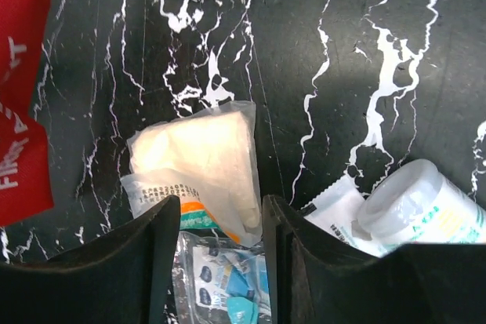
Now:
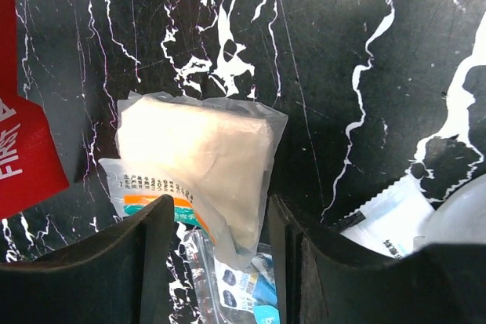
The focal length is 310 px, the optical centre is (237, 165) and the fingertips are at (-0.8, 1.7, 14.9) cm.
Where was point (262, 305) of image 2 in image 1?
[233, 298]
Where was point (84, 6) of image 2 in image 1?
[103, 46]
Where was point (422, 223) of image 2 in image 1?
[357, 211]
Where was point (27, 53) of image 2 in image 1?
[44, 80]
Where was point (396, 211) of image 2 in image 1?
[338, 202]
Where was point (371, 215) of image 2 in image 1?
[321, 206]
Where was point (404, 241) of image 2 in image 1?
[345, 225]
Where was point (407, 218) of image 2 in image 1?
[346, 207]
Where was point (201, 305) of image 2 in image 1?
[178, 305]
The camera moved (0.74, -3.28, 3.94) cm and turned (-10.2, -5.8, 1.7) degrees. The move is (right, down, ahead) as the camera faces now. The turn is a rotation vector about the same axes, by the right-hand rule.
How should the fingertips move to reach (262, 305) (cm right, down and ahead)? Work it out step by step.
Match in image 1: (233, 298)
Lens distortion: small
Corrected for the turn = (233, 298) rotated by (10.2, 5.8, -1.7) degrees = (267, 237)
Shift in y = 237 − 305 = -68 px
Pixels from centre = 237 − 165 = 72 px
Depth = (focal length × move down − pixels from centre × move ahead) ÷ shift = (310 × (-3.28) − 72 × 3.94) ÷ (-68) = (-1016.8 − 283.68) ÷ (-68) = -1300.48 ÷ (-68) = 19.1 cm
Right of the camera = (x − centre x) × depth ÷ focal length = (262 − 237) × 19.1 ÷ 310 = 1.5 cm
Down from the camera = (y − centre y) × depth ÷ focal length = (305 − 165) × 19.1 ÷ 310 = 8.6 cm
Offset = (right, down, depth) − fingertips = (1.5, 8.6, 19.1) − (-0.8, 1.7, 14.9) = (2.3, 6.9, 4.2) cm
Between the fingers? no
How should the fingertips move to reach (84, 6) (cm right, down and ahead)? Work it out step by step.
Match in image 1: (103, 46)
Lens distortion: small
Corrected for the turn = (103, 46) rotated by (10.2, 5.8, -1.7) degrees = (125, -12)
Shift in x = 125 − 84 = 41 px
Pixels from centre = 125 − 237 = -112 px
Depth = (focal length × move right − pixels from centre × move ahead) ÷ shift = (310 × 0.74 − (-112) × 3.94) ÷ 41 = (229.4 − (-441.28)) ÷ 41 = 670.68 ÷ 41 = 16.4 cm
Right of the camera ≈ -8.3 cm
Down from the camera ≈ -8.6 cm
Offset = (right, down, depth) − fingertips = (-8.3, -8.6, 16.4) − (-0.8, 1.7, 14.9) = (-7.5, -10.3, 1.5) cm
Between the fingers? no
